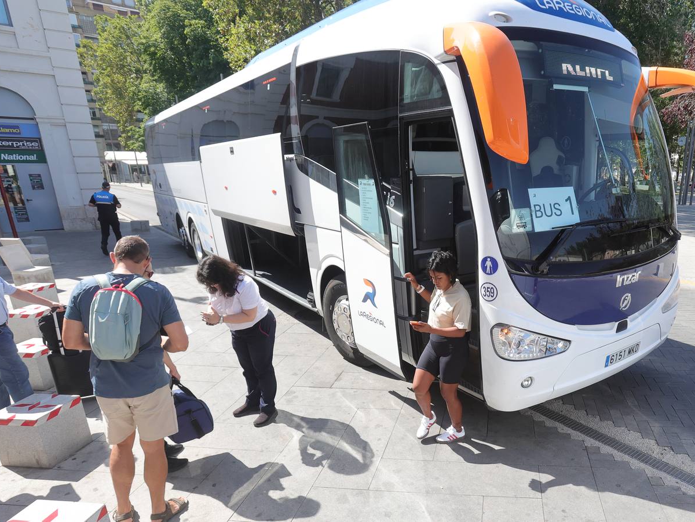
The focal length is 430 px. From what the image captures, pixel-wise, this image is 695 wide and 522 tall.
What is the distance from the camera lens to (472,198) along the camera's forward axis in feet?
10.4

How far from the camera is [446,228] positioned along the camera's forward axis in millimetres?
3866

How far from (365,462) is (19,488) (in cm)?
275

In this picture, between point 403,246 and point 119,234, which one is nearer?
point 403,246

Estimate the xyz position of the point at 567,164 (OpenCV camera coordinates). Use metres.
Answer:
(1.73, -0.76, 3.31)

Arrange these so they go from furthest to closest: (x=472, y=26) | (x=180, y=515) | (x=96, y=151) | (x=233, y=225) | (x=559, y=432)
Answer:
1. (x=96, y=151)
2. (x=233, y=225)
3. (x=559, y=432)
4. (x=180, y=515)
5. (x=472, y=26)

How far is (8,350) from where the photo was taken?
3987mm

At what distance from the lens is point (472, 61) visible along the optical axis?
2.47 meters

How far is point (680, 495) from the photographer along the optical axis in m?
2.99

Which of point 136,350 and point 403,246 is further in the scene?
point 403,246

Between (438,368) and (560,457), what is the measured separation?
1.21 meters

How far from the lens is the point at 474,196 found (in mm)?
3169

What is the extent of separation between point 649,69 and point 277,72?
4.22m

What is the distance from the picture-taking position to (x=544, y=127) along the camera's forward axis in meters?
3.24

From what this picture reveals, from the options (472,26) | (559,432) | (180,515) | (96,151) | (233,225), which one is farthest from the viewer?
(96,151)

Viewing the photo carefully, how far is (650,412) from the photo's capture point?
3.97 m

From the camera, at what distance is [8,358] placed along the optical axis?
13.1ft

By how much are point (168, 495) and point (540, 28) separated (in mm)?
4591

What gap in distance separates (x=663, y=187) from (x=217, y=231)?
23.9ft

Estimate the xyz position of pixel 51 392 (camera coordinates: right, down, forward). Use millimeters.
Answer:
(-3345, 1489, 5055)

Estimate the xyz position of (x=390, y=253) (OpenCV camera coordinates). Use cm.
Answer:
(39, -7, 390)

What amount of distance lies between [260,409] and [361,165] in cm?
257

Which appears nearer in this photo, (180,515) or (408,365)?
(180,515)
